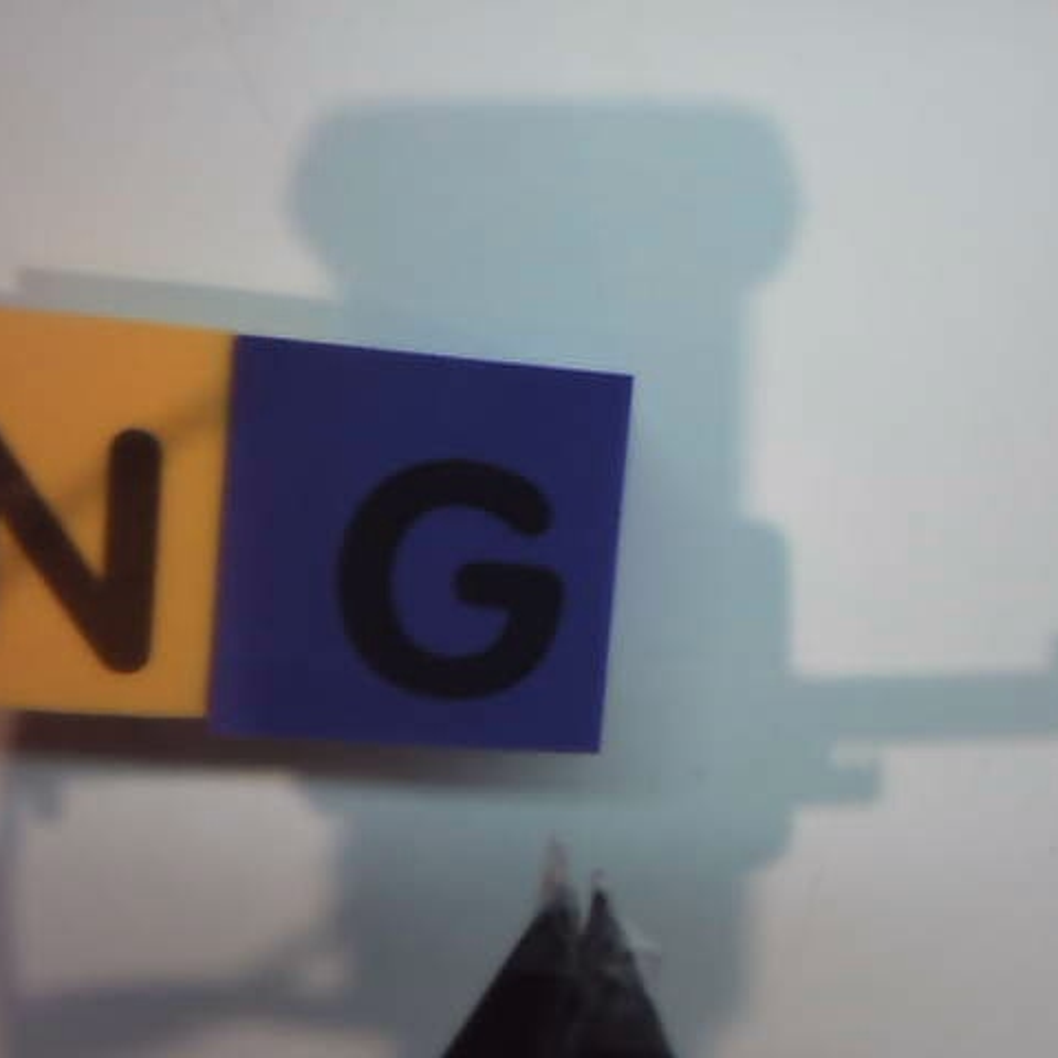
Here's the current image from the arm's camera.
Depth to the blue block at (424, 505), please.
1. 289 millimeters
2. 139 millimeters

2.

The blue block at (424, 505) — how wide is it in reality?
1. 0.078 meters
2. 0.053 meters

2.

